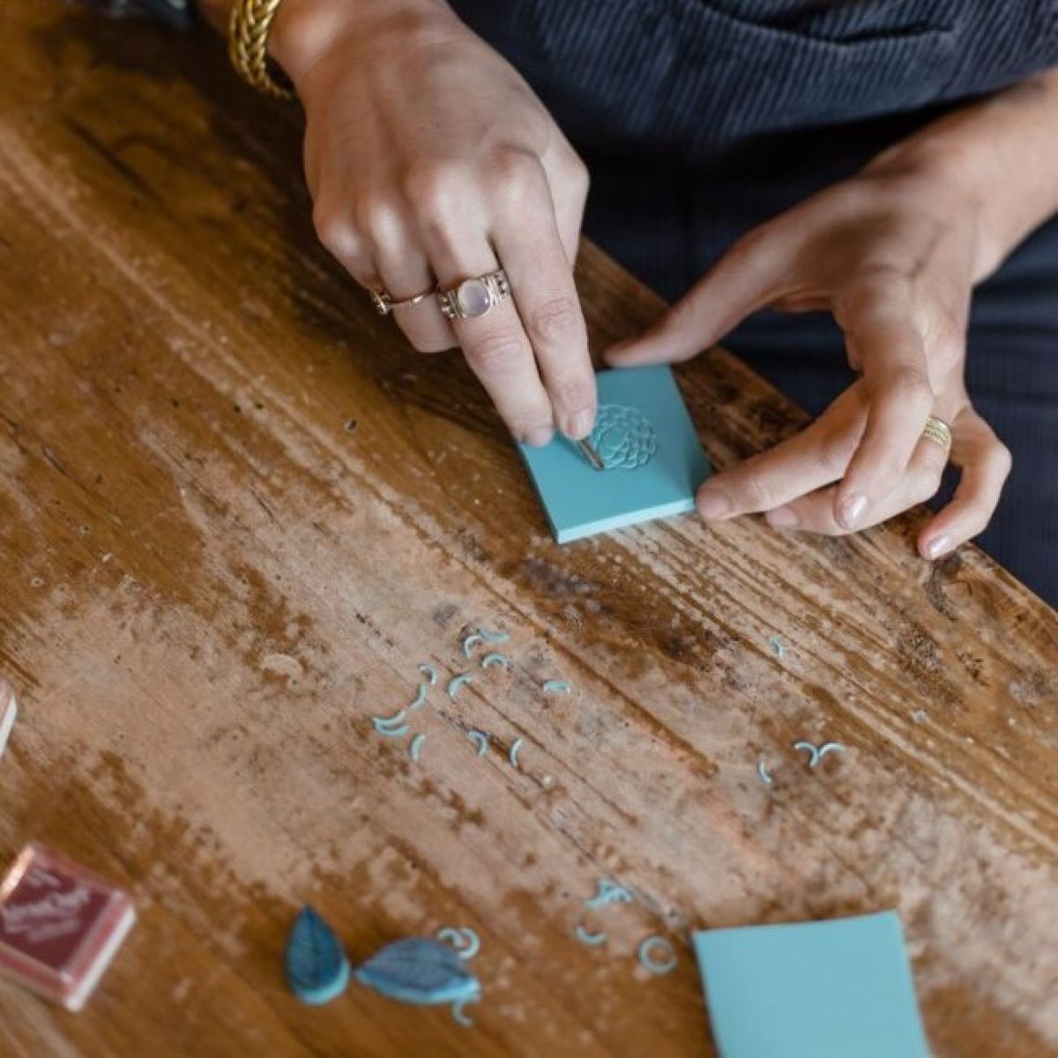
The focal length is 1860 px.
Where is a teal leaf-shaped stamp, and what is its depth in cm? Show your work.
Location: (419, 972)
Edges: (358, 967), (477, 980)
Span in the image = sqrt((477 - 358)**2 + (980 - 967)**2) = 120 px
Physical span ~ 3.1 cm
Distance = focal length * physical span / span in the image = 1860 * 3.1 / 120 = 48.0 cm
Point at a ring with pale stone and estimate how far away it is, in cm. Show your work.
Location: (474, 295)
Edges: (441, 309), (508, 281)
Span in the image = sqrt((508 - 441)**2 + (309 - 281)**2) = 73 px
Physical span ~ 2.1 cm
Distance = focal length * physical span / span in the image = 1860 * 2.1 / 73 = 53.5 cm
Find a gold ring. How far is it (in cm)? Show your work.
Location: (391, 303)
Edges: (374, 302), (433, 292)
Span in the image = sqrt((433 - 374)**2 + (302 - 292)**2) = 60 px
Physical span ~ 1.8 cm
Distance = focal length * physical span / span in the image = 1860 * 1.8 / 60 = 55.8 cm
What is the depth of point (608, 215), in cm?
69.4
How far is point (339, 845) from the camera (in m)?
0.507
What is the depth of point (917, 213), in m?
0.619
